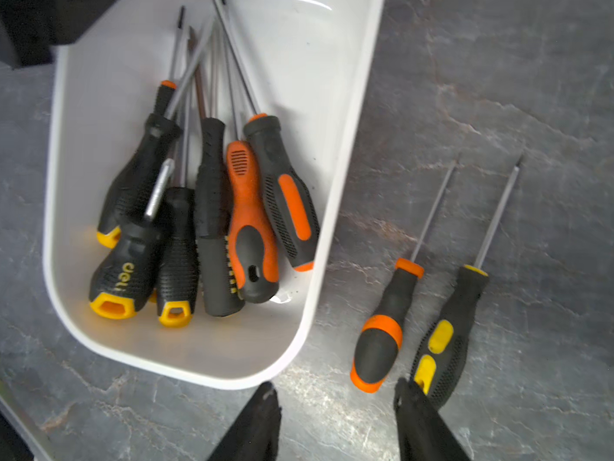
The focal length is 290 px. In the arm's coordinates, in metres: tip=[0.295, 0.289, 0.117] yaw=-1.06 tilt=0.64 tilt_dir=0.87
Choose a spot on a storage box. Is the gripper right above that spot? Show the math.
Storage box: at (305, 27)
Going straight down, the gripper lands at: (370, 347)
Gap right in the picture ≈ -0.044 m
Gap up in the picture ≈ 0.200 m
Picture right, in the arm's axes = (cos(yaw), sin(yaw)) = (cos(-1.06), sin(-1.06)) = (0.489, -0.872)
Picture up, in the arm's axes = (-sin(yaw), cos(yaw)) = (0.872, 0.489)
Move = gap right × picture right + gap up × picture up = -0.044 × (0.489, -0.872) + 0.200 × (0.872, 0.489) = (0.153, 0.136) m
New position = tip + move = (0.295, 0.289) + (0.153, 0.136) = (0.448, 0.425) m
Distance to move = √(0.153² + 0.136²) = 0.205 m
Lined up (within 0.02 m)? 0.205 ≥ 0.02, so no
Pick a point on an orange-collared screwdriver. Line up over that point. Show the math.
Orange-collared screwdriver: at (288, 204)
Going straight down, the gripper lands at: (370, 347)
Gap right in the picture ≈ -0.048 m
Gap up in the picture ≈ 0.078 m
Picture right, in the arm's axes = (cos(yaw), sin(yaw)) = (cos(-1.06), sin(-1.06)) = (0.489, -0.872)
Picture up, in the arm's axes = (-sin(yaw), cos(yaw)) = (0.872, 0.489)
Move = gap right × picture right + gap up × picture up = -0.048 × (0.489, -0.872) + 0.078 × (0.872, 0.489) = (0.045, 0.080) m
New position = tip + move = (0.295, 0.289) + (0.045, 0.080) = (0.340, 0.369) m
Distance to move = √(0.045² + 0.080²) = 0.092 m
Lined up before moving (within 0.02 m)? 0.092 ≥ 0.02, so no
